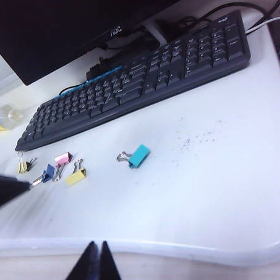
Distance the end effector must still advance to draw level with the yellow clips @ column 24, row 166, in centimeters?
~30.5 cm
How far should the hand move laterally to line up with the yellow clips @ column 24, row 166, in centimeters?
Left by 16.9 cm
